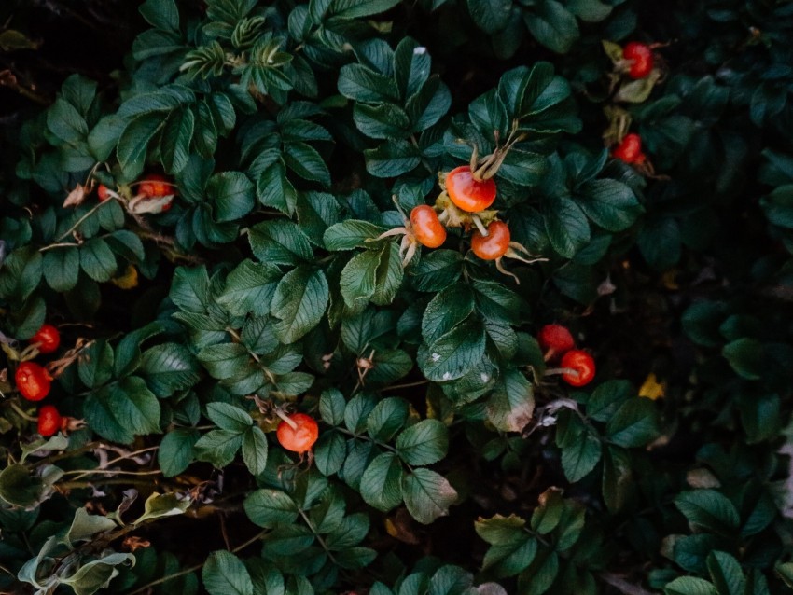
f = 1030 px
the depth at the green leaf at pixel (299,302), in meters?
The camera is 0.448 m from the green leaf at pixel (299,302).
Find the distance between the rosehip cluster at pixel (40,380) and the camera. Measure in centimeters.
51.0 cm or so.
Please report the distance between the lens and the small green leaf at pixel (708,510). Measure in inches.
Maybe 21.2 in.
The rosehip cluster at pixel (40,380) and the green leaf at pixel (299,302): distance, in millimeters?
I'd say 153 mm.
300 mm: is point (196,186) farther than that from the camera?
Yes.
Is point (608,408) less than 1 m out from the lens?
Yes.
